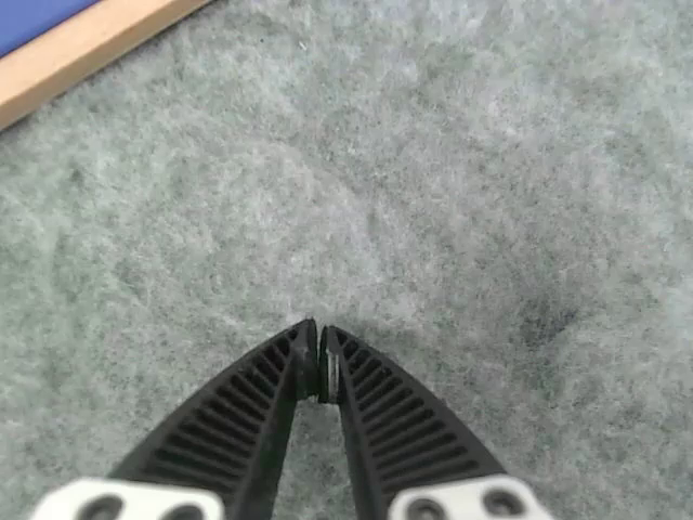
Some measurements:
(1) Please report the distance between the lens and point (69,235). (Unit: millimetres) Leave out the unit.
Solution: 126
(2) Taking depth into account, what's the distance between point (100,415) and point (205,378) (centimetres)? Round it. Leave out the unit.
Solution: 3
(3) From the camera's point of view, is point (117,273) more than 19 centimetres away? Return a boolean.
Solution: false
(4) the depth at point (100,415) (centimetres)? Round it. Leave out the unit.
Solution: 12
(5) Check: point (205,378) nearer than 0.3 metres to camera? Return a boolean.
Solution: true
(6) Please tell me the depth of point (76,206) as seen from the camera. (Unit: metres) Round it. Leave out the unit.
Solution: 0.13
